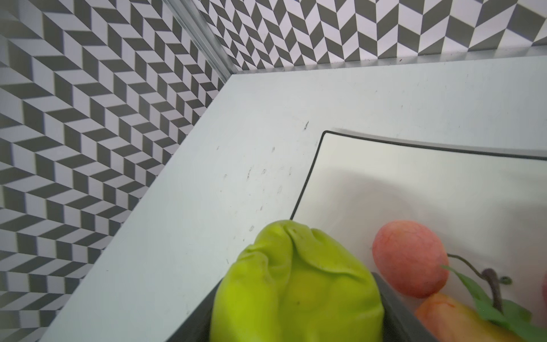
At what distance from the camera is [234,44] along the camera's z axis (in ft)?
1.199

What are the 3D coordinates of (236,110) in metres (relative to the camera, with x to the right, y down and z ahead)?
(-0.089, -0.107, 0.345)

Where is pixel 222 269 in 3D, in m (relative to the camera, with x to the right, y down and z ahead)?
(-0.067, 0.095, 0.202)

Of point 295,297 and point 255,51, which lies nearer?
point 295,297

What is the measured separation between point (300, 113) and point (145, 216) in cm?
27.9

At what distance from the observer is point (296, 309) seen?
0.211 feet

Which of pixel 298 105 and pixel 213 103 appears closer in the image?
pixel 298 105

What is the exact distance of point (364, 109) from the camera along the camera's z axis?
0.237 m

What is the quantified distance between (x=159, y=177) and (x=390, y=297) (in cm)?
36.7

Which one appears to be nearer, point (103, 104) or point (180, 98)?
point (103, 104)

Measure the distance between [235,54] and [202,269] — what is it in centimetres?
36.8

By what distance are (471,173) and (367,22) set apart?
0.667ft

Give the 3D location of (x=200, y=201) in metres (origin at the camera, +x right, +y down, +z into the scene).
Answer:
(-0.119, 0.037, 0.266)

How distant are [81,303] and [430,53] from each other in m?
0.552

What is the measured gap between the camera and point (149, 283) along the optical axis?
0.763ft

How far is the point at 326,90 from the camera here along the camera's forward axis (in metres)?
0.284

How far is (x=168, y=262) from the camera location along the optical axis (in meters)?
0.237

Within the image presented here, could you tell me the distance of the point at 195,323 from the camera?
0.206ft

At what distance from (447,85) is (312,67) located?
192mm

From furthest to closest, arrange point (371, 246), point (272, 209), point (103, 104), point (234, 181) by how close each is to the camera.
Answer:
point (103, 104) → point (234, 181) → point (272, 209) → point (371, 246)

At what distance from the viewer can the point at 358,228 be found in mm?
167

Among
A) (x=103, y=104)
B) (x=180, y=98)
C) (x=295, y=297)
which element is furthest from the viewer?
(x=180, y=98)

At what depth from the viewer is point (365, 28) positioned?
0.808ft
